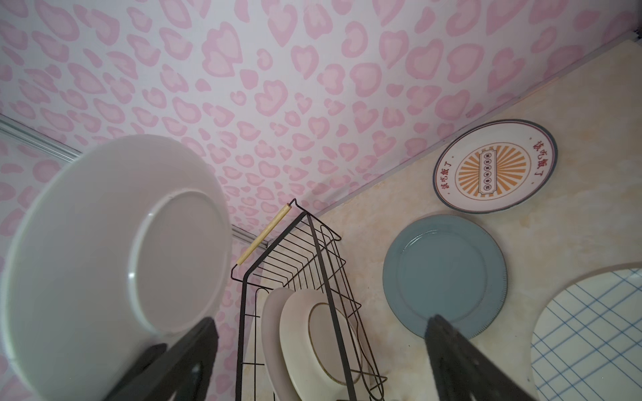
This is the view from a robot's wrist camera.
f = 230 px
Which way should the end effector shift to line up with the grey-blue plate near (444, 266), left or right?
right

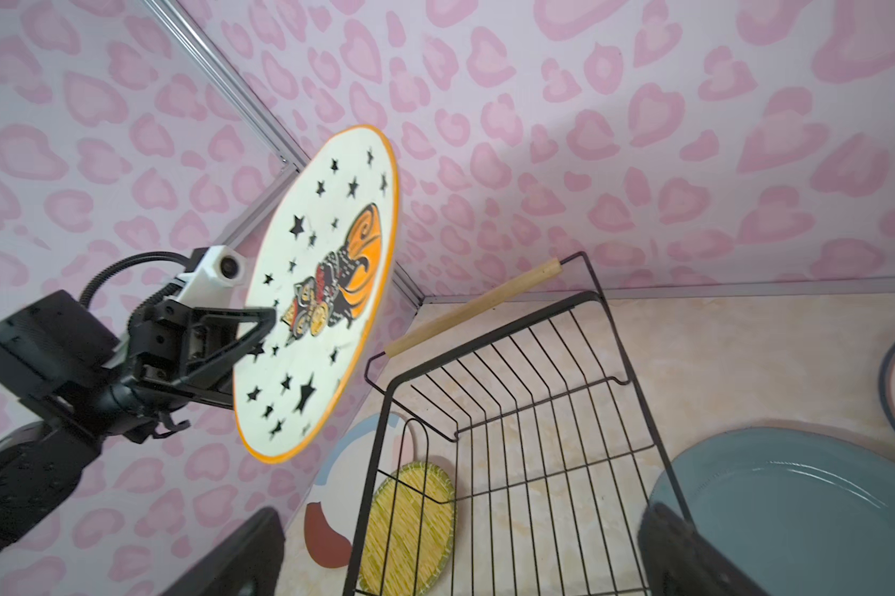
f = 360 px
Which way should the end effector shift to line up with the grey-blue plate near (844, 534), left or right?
right

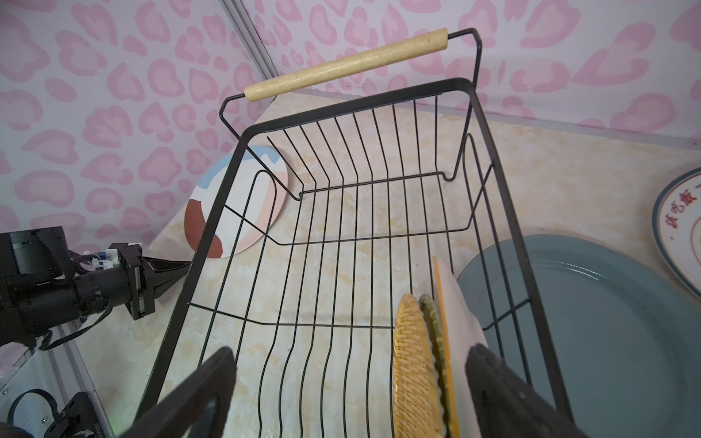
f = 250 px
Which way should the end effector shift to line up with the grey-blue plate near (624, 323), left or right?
right

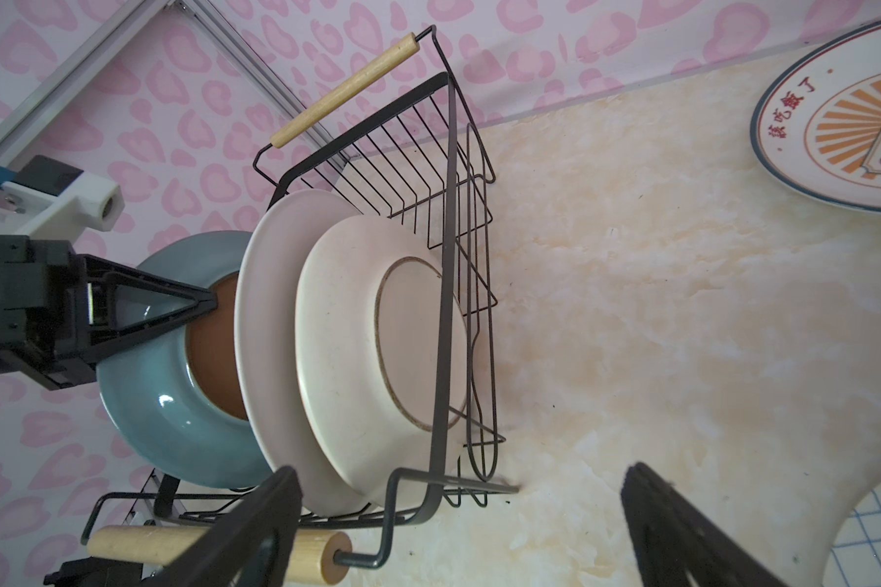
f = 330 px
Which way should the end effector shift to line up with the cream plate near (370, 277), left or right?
left

